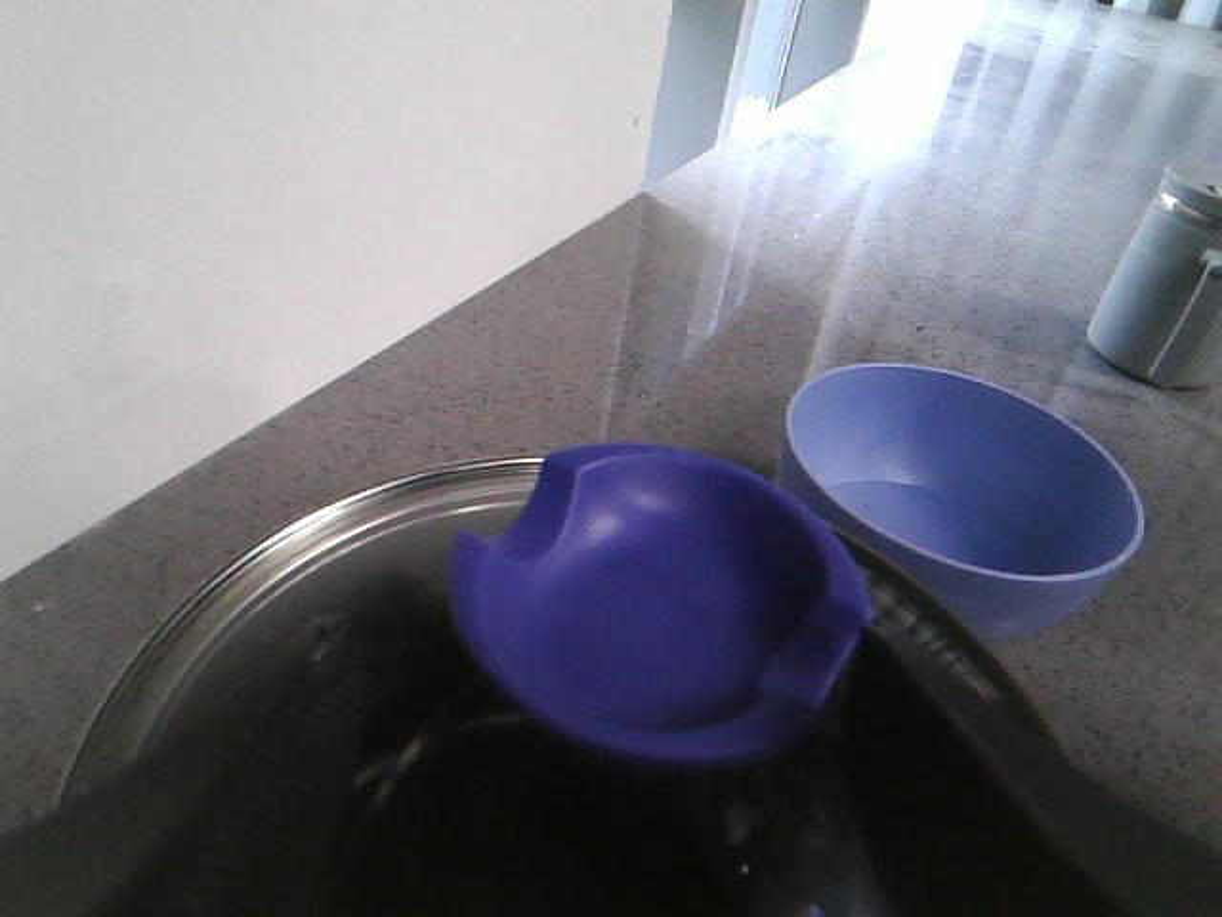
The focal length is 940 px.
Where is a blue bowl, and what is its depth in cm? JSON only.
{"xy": [965, 482], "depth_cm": 46.0}
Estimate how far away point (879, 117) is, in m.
1.062
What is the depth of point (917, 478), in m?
0.465
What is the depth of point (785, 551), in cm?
14.6
